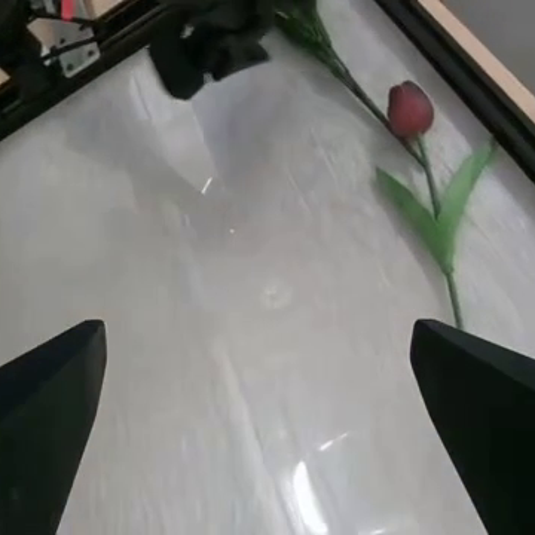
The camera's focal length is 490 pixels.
- the red tulip at pixel 410,109 depth along approach from the fingertips (mm): 303
- lateral correction for the red tulip at pixel 410,109 (mm; positive means right): +136
- Up or down in image to aim the fingers at the red tulip at pixel 410,109: up
